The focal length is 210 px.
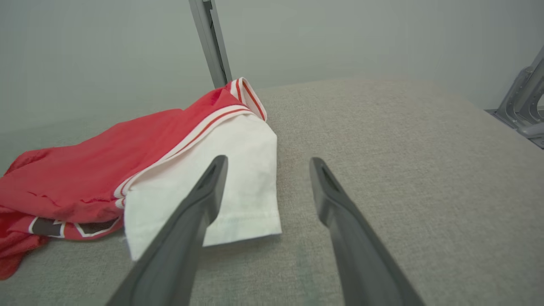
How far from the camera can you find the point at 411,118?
10.43 inches

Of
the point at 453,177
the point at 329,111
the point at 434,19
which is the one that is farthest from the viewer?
the point at 434,19

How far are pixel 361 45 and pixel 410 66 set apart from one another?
0.182 meters

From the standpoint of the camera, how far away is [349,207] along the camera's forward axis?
7.7 cm

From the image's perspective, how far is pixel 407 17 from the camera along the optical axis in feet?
1.787

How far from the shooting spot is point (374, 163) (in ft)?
0.696

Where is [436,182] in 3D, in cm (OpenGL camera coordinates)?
(15.5, -3.0, -19.0)

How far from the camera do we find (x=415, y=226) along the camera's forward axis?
162 millimetres

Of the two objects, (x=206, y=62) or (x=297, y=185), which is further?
(x=206, y=62)

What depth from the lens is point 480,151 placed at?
0.214 meters

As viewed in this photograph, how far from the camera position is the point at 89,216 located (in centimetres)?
15.2

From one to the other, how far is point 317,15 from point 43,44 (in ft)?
2.552

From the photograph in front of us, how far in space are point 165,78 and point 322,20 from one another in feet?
1.613

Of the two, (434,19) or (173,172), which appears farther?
(434,19)

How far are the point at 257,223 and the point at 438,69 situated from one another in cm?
79.6

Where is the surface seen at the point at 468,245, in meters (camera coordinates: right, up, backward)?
(0.149, -0.071, -0.149)

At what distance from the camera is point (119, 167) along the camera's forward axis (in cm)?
17.4

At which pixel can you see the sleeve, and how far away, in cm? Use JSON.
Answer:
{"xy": [248, 170], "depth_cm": 15.6}
